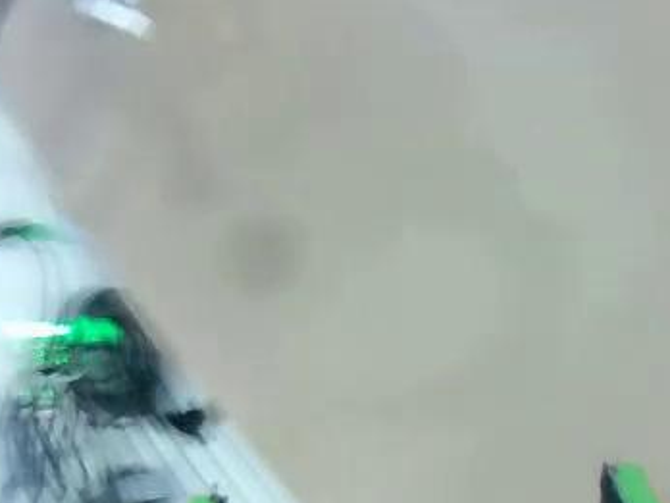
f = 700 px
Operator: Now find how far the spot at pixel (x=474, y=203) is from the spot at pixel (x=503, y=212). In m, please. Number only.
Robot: 0.021
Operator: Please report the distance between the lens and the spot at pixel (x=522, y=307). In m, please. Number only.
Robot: 0.355
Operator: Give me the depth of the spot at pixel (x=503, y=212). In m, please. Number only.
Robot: 0.366
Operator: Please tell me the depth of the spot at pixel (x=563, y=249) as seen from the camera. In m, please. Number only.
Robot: 0.337
